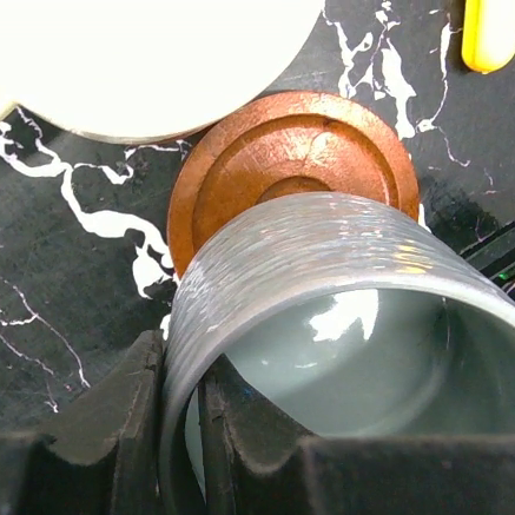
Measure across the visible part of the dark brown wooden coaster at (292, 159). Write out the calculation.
Actual size ≈ 9.7 cm
Opposite edges: (171, 197), (401, 143)
Size in the image = √((401 - 171)² + (197 - 143)²) = 236 px
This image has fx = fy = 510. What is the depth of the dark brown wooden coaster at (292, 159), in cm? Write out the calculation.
Depth = focal length · actual size / size in the image = 510 · 9.7 / 236 = 21.0 cm
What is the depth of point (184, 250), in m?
0.215
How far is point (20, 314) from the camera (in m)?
0.229
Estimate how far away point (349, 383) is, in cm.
18.2
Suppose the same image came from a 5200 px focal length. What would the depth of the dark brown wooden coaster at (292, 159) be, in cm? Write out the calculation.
Depth = focal length · actual size / size in the image = 5200 · 9.7 / 236 = 213.7 cm
